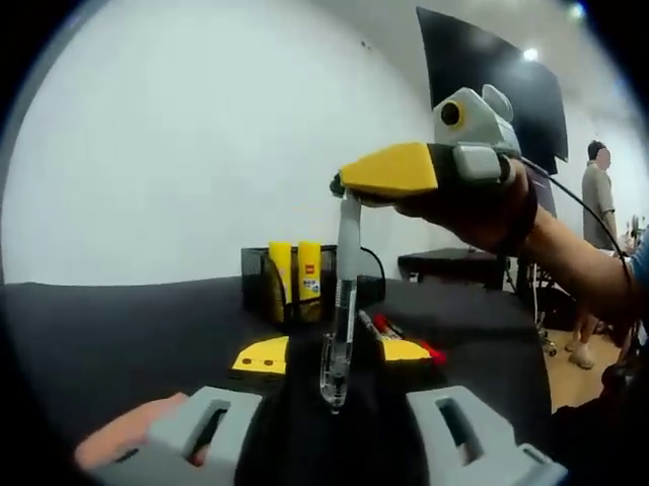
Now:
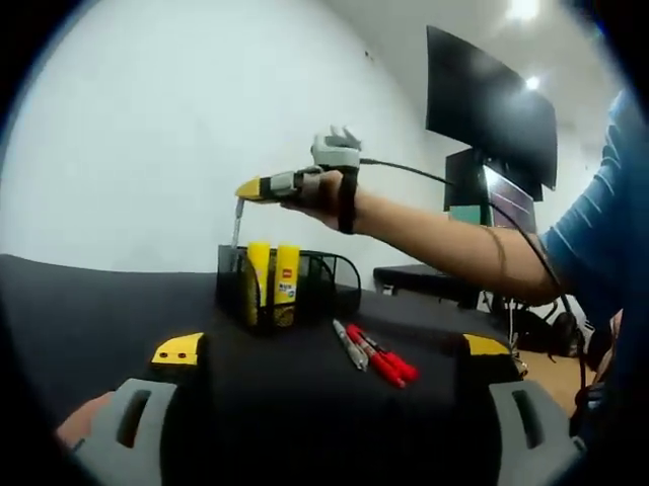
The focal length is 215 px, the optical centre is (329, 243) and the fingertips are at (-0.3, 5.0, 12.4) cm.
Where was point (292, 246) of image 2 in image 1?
[312, 242]
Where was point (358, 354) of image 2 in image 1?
[385, 343]
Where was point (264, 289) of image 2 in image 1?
[288, 286]
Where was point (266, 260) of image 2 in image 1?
[288, 259]
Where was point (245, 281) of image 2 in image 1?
[270, 281]
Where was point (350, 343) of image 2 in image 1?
[377, 333]
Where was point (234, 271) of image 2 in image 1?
[258, 272]
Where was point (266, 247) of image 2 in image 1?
[287, 246]
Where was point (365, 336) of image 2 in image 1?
[392, 325]
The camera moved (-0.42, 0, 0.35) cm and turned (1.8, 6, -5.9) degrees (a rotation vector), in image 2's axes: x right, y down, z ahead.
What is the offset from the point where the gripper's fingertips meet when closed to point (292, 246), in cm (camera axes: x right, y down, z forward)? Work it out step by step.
Match in image 1: (312, 242)
Lens distortion: small
Corrected for the turn = (312, 242) rotated by (-1.8, -6, 5.9) degrees = (289, 246)
Shift in x = 289 - 292 = -3 px, too small to triangulate
Estimated depth ~ 27.3 cm
Right of the camera = (x - centre x) * depth / focal length = (292 - 329) * 27.3 / 215 = -4.7 cm
Down from the camera = (y - centre y) * depth / focal length = (246 - 243) * 27.3 / 215 = 0.4 cm
Offset = (right, down, depth) - fingertips = (-4.7, 0.4, 27.3) - (-0.3, 5.0, 12.4) = (-4.4, -4.6, 14.9) cm
Between the fingers? no
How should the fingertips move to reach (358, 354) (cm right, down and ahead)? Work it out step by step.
Match in image 1: (385, 343)
Lens distortion: small
Corrected for the turn = (385, 343) rotated by (-1.8, -6, 5.9) degrees = (351, 353)
Shift in x = 351 - 358 = -7 px, too small to triangulate
Estimated depth ~ 20.1 cm
Right of the camera ~ 3.0 cm
Down from the camera ~ 11.6 cm
Offset = (right, down, depth) - fingertips = (3.0, 11.6, 20.1) - (-0.3, 5.0, 12.4) = (3.3, 6.6, 7.7) cm
Between the fingers? no
